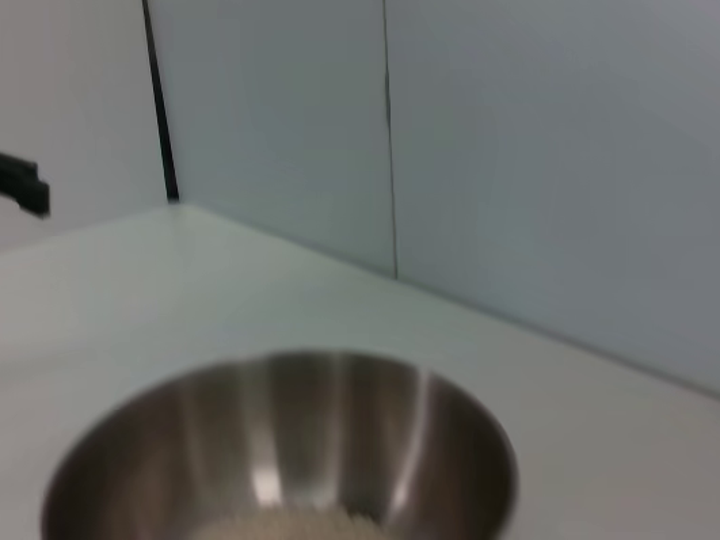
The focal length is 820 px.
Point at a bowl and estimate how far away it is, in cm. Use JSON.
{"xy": [374, 437], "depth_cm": 47.7}
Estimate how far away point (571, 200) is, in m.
0.618
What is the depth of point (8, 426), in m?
0.604
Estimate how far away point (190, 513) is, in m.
0.467
